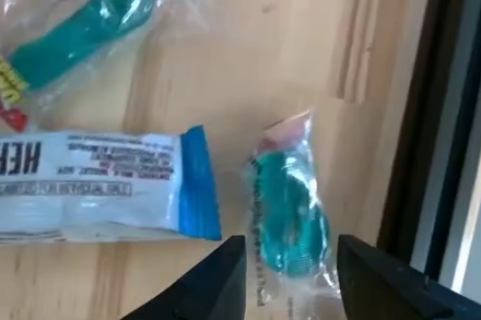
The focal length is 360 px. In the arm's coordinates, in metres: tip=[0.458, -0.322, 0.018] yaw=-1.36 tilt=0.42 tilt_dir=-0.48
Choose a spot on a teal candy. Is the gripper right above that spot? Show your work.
Teal candy: at (288, 215)
Where the gripper would land: (291, 245)
Error right in the image ≈ -0.002 m
Error up in the image ≈ 0.011 m
Image right, in the arm's axes = (cos(yaw), sin(yaw)) = (cos(-1.36), sin(-1.36)) = (0.209, -0.978)
Image up, in the arm's axes = (-sin(yaw), cos(yaw)) = (0.978, 0.209)
Move = error right × image right + error up × image up = -0.002 × (0.209, -0.978) + 0.011 × (0.978, 0.209) = (0.010, 0.004) m
New position = tip + move = (0.458, -0.322) + (0.010, 0.004) = (0.468, -0.318) m
Length of the move = √(0.010² + 0.004²) = 0.011 m
Lined up (within 0.02 m)? 0.011 < 0.02, so yes
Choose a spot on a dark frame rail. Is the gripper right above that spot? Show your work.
Dark frame rail: at (454, 156)
Where the gripper would land: (291, 245)
Error right in the image ≈ 0.056 m
Error up in the image ≈ 0.030 m
Image right, in the arm's axes = (cos(yaw), sin(yaw)) = (cos(-1.36), sin(-1.36)) = (0.209, -0.978)
Image up, in the arm's axes = (-sin(yaw), cos(yaw)) = (0.978, 0.209)
Move = error right × image right + error up × image up = 0.056 × (0.209, -0.978) + 0.030 × (0.978, 0.209) = (0.041, -0.048) m
New position = tip + move = (0.458, -0.322) + (0.041, -0.048) = (0.499, -0.370) m
Length of the move = √(0.041² + (-0.048)²) = 0.063 m
Lined up (within 0.02 m)? 0.063 ≥ 0.02, so no
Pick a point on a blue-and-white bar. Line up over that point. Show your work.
Blue-and-white bar: at (50, 184)
Where the gripper would land: (291, 245)
Error right in the image ≈ -0.067 m
Error up in the image ≈ 0.021 m
Image right, in the arm's axes = (cos(yaw), sin(yaw)) = (cos(-1.36), sin(-1.36)) = (0.209, -0.978)
Image up, in the arm's axes = (-sin(yaw), cos(yaw)) = (0.978, 0.209)
Move = error right × image right + error up × image up = -0.067 × (0.209, -0.978) + 0.021 × (0.978, 0.209) = (0.007, 0.070) m
New position = tip + move = (0.458, -0.322) + (0.007, 0.070) = (0.465, -0.252) m
Length of the move = √(0.007² + 0.070²) = 0.070 m
Lined up before the move (within 0.02 m)? 0.070 ≥ 0.02, so no
